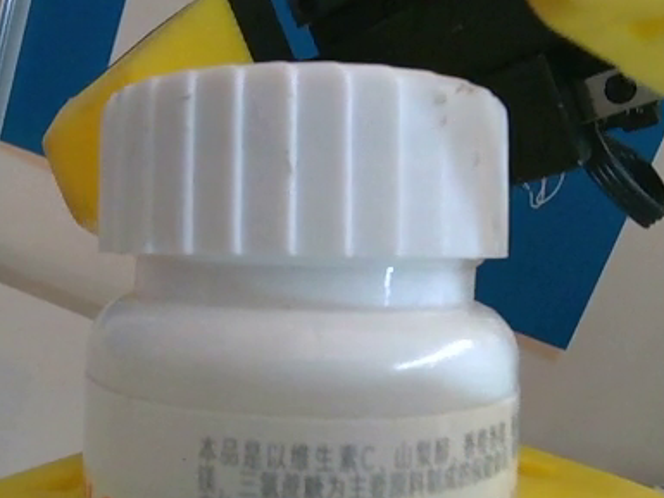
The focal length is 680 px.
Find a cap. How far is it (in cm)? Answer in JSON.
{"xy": [266, 162], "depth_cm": 5.1}
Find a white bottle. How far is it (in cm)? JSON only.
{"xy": [300, 443], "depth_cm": 4.9}
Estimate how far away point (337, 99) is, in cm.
5.1
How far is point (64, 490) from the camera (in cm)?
7.4
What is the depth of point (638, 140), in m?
0.612
